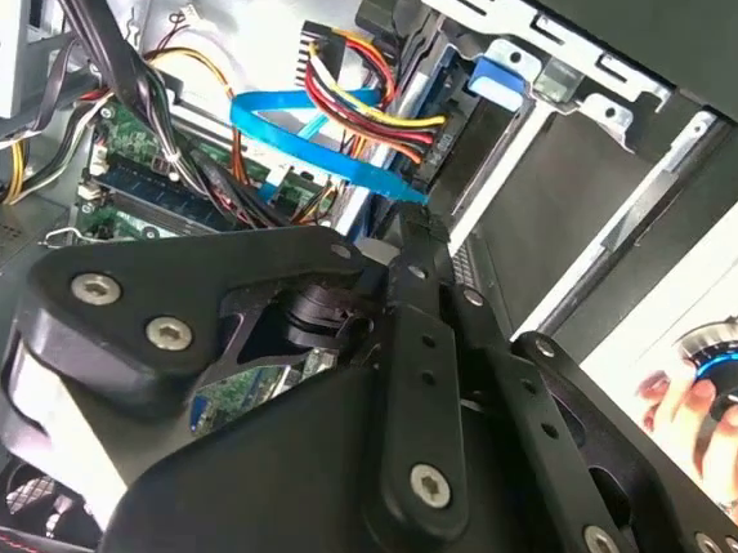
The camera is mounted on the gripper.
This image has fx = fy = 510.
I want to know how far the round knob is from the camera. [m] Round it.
0.39m

